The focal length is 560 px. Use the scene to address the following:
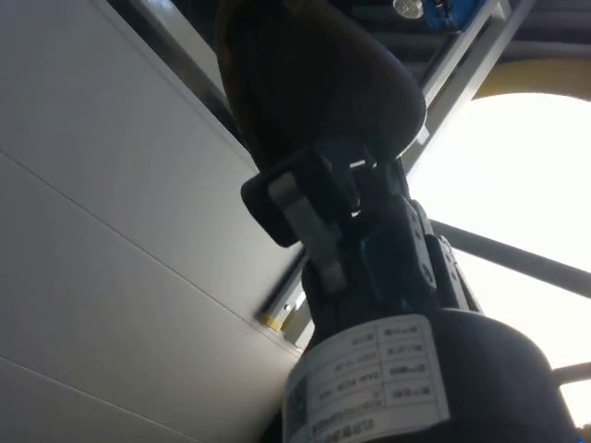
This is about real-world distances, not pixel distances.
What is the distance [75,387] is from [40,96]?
711mm

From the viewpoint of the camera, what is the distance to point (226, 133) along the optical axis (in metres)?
1.53

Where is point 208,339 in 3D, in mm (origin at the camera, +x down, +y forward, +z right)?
(333, 1738, -275)

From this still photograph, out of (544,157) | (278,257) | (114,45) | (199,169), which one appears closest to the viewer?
(114,45)

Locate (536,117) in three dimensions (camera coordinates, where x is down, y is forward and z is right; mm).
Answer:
(-530, 2634, 1114)

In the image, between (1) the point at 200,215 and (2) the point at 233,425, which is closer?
(1) the point at 200,215

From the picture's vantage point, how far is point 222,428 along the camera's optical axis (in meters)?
1.92

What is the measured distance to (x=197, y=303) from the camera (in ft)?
5.41

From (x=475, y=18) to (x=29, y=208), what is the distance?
6.684ft

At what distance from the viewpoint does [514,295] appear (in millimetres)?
2179

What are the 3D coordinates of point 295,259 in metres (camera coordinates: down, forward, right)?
(0.099, 1.965, -0.008)

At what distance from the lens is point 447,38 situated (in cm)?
259.6

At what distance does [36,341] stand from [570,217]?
79.10 inches

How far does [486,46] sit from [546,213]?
0.92 meters

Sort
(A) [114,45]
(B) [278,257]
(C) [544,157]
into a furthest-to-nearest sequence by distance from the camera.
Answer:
1. (C) [544,157]
2. (B) [278,257]
3. (A) [114,45]

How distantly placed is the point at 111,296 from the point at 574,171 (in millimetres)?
1948

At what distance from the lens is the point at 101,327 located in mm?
1404

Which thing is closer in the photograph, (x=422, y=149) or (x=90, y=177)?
(x=90, y=177)

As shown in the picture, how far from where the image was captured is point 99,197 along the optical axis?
1.29m

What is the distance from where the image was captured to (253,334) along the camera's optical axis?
1.91 meters

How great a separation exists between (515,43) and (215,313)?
2310 millimetres

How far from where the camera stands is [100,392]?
146.5 cm

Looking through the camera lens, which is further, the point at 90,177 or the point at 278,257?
the point at 278,257
